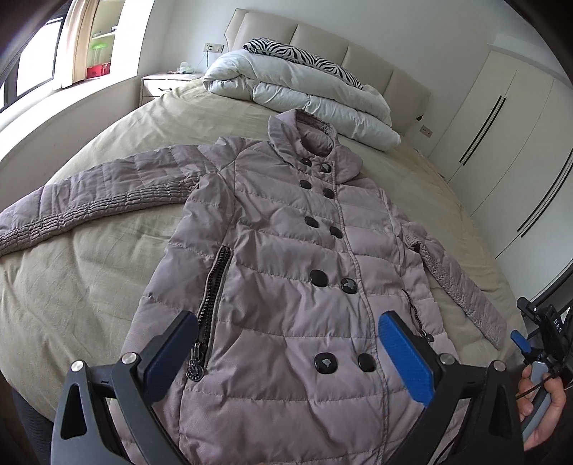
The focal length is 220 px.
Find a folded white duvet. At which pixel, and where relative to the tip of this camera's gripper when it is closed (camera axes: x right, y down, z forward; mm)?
[304,97], offset (78, -687, 655)

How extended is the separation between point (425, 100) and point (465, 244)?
1.772 meters

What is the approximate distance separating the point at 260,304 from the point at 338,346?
4.02 inches

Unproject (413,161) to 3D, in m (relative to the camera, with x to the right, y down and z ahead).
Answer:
(0.794, -0.540, 1.133)

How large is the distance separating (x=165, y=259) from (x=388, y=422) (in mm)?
326

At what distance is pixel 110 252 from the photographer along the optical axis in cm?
21.0

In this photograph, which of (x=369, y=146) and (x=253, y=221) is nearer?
(x=253, y=221)

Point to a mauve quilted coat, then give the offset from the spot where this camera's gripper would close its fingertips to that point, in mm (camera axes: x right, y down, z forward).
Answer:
(287, 250), offset (0, -30, 164)

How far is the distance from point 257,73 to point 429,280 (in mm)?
975

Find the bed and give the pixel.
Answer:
(90, 286)

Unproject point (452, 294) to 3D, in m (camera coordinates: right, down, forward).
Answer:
(0.396, 0.113, 0.406)

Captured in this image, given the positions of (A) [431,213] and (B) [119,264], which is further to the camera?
(A) [431,213]

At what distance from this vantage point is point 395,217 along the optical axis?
49.1 cm

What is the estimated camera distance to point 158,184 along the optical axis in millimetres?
290

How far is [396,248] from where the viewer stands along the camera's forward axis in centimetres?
40.2

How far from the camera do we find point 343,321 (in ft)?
0.820

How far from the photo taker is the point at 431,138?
1866mm

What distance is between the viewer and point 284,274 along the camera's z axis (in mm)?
275

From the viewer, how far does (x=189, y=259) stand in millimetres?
229

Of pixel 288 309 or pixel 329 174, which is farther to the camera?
pixel 329 174
